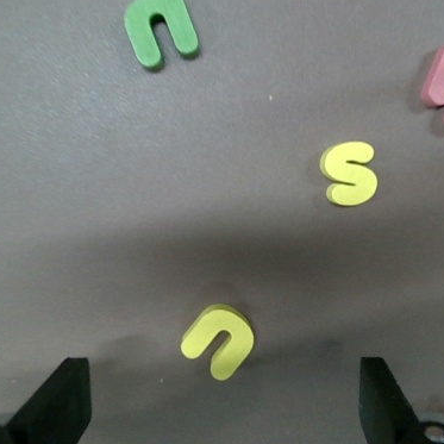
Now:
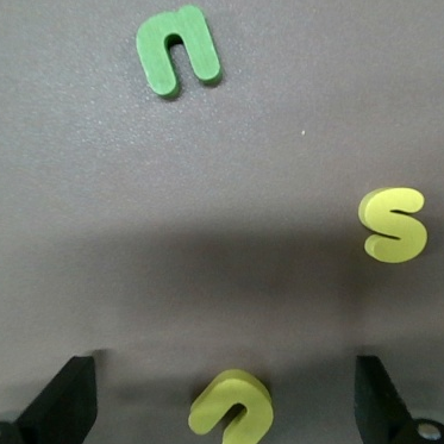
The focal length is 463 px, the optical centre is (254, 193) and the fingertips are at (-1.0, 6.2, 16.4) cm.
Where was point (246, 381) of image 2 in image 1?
[230, 312]
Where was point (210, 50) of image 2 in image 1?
[188, 27]
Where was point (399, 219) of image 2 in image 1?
[354, 169]
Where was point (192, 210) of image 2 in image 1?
[177, 167]
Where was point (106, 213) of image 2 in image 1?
[102, 172]
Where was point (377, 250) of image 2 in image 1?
[337, 196]
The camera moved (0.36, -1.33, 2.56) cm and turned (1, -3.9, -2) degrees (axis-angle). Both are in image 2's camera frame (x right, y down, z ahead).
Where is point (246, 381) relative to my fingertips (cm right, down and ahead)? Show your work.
Match in image 1: (230, 312)
Lens distortion: small
Corrected for the turn = (230, 312) rotated by (-1, 3.9, 2) degrees = (257, 320)
Disparity in y = 320 - 381 = -61 px
Pixels from centre = 320 - 193 = 127 px
Depth = (focal length · move down - pixels from centre · move ahead) / disparity = (463 · (-1.33) - 127 · 2.56) / (-61) = (-615.79 - 325.12) / (-61) = -940.91 / (-61) = 15.4 cm
Right of the camera = (x - centre x) · depth / focal length = (246 - 254) · 15.4 / 463 = -0.3 cm
Down from the camera = (y - centre y) · depth / focal length = (381 - 193) · 15.4 / 463 = 6.3 cm
Offset = (right, down, depth) - fingertips = (-0.3, 6.3, 15.4) - (-1.0, 6.2, 16.4) = (0.7, 0.1, -1.0) cm
Would closing now pinch that exact spot? yes
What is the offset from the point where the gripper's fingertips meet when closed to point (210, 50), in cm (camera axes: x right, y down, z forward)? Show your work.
Match in image 1: (188, 27)
Lens distortion: small
Corrected for the turn = (188, 27) rotated by (-1, 3.9, 2) degrees = (226, 36)
Disparity in x = 226 - 210 = 16 px
Pixels from centre = 226 - 254 = -28 px
Depth = (focal length · move right - pixels from centre · move ahead) / disparity = (463 · 0.36 - (-28) · 2.56) / 16 = (166.68 - (-71.68)) / 16 = 238.36 / 16 = 14.9 cm
Right of the camera = (x - centre x) · depth / focal length = (210 - 254) · 14.9 / 463 = -1.4 cm
Down from the camera = (y - centre y) · depth / focal length = (50 - 193) · 14.9 / 463 = -4.6 cm
Offset = (right, down, depth) - fingertips = (-1.4, -4.6, 14.9) - (-1.0, 6.2, 16.4) = (-0.4, -10.8, -1.5) cm
Would closing now pinch that exact spot? no
